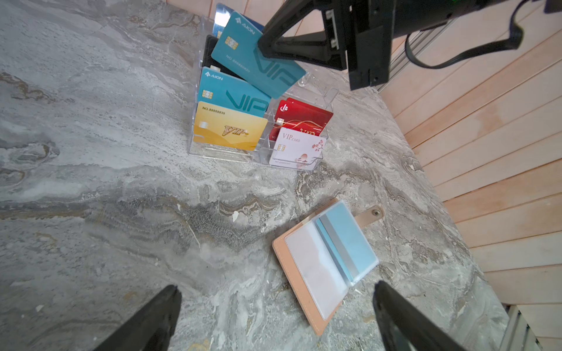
does the tool need to go right to center on the teal card @ column 258, row 54
Return a boolean.
false

Say whether the arm needs to shift left or right to align with the blue-grey card @ column 346, row 242.
My answer: right.

From the tips of the fingers, how far forward along the approach axis is the blue-grey card @ column 346, row 242 in cm?
14.6cm forward.

how far do the fingers have to go forward to get to the teal card @ column 258, row 54
Report lengths in cm.
16.6cm in the pointing direction.

